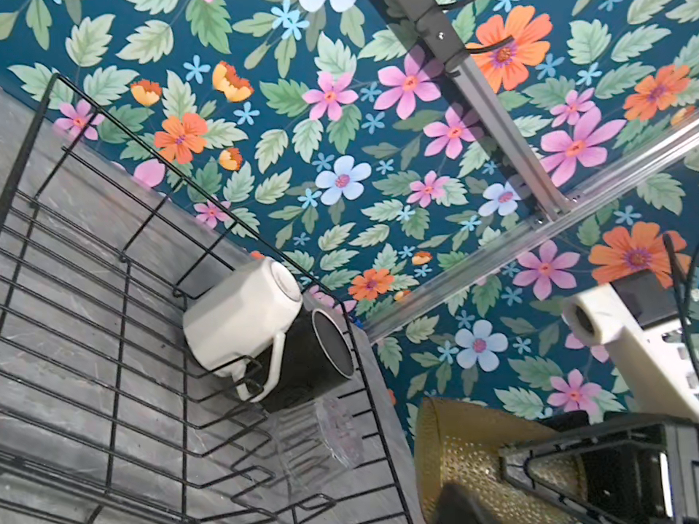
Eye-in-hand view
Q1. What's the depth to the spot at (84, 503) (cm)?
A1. around 33.2 cm

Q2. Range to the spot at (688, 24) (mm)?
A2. around 801 mm

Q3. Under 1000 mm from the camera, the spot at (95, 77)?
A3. yes

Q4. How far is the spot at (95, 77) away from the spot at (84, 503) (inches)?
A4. around 17.7 in

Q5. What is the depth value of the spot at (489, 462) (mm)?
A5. around 321 mm

